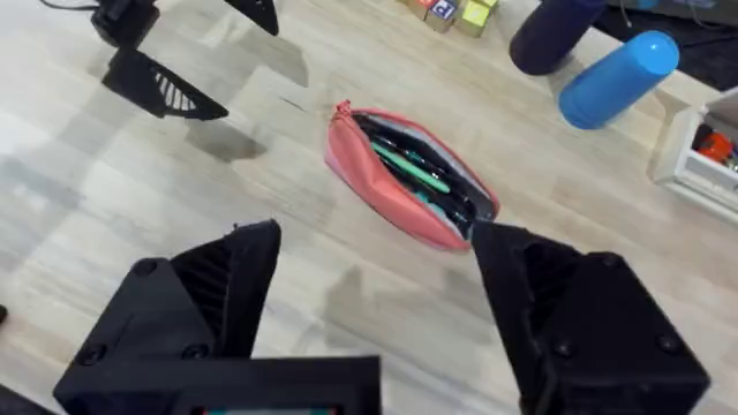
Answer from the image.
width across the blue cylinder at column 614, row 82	0.063 m
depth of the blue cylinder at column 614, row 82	0.494 m
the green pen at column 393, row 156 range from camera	0.518 m
